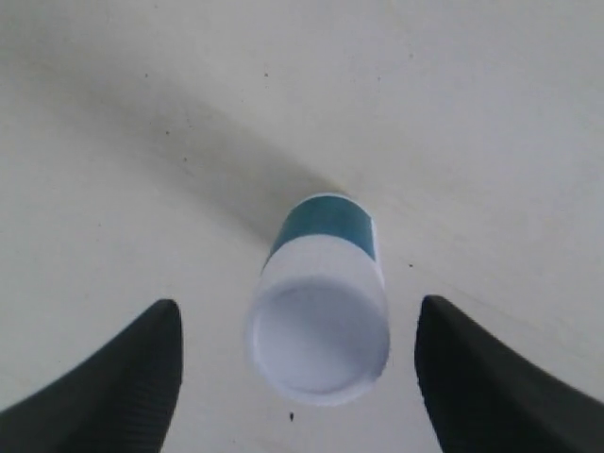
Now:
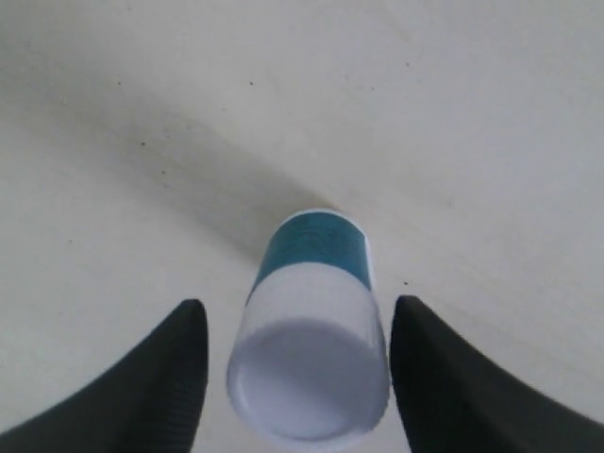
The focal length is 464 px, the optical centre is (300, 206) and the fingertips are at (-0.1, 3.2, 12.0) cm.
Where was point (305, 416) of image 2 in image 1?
[314, 368]
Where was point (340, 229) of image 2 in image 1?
[348, 210]
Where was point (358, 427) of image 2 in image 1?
[363, 378]
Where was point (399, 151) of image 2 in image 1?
[404, 140]
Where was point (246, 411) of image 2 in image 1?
[261, 361]
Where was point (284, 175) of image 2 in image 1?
[296, 160]
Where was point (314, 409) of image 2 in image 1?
[323, 361]
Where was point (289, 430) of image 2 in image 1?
[300, 381]
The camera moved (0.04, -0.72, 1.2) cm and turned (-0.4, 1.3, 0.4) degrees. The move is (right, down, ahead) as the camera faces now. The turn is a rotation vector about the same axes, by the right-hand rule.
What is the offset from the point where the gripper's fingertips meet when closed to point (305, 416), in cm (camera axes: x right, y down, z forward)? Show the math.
Same point in image 1: (314, 368)
Lens distortion: small
With the camera's turn undone = (314, 368) rotated by (0.4, -1.3, -0.4) degrees = (305, 364)
Shift in y = 364 - 416 = -52 px
Pixels from centre = 364 - 206 = 158 px
Depth = (focal length * move down - pixels from centre * move ahead) / shift = (464 * (-0.72) - 158 * 1.2) / (-52) = (-334.08 - 189.6) / (-52) = -523.68 / (-52) = 10.1 cm
Right of the camera = (x - centre x) * depth / focal length = (305 - 300) * 10.1 / 464 = 0.1 cm
Down from the camera = (y - centre y) * depth / focal length = (416 - 206) * 10.1 / 464 = 4.6 cm
Offset = (right, down, depth) - fingertips = (0.1, 4.6, 10.1) - (-0.1, 3.2, 12.0) = (0.2, 1.4, -1.9) cm
Is that point where the fingertips would close? yes
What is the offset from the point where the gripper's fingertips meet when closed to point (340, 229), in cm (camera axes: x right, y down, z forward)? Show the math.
Same point in image 1: (348, 210)
Lens distortion: small
With the camera's turn undone = (348, 210) rotated by (0.4, -1.3, -0.4) degrees = (337, 206)
Shift in y = 206 - 229 = -23 px
Pixels from centre = 206 - 206 = 0 px
Depth = (focal length * move down - pixels from centre * move ahead) / shift = (464 * (-0.72) - 0 * 1.2) / (-23) = (-334.08 - 0) / (-23) = -334.08 / (-23) = 14.5 cm
Right of the camera = (x - centre x) * depth / focal length = (340 - 300) * 14.5 / 464 = 1.2 cm
Down from the camera = (y - centre y) * depth / focal length = (229 - 206) * 14.5 / 464 = 0.7 cm
Offset = (right, down, depth) - fingertips = (1.2, 0.7, 14.5) - (-0.1, 3.2, 12.0) = (1.3, -2.5, 2.5) cm
Is that point where the fingertips would close? no
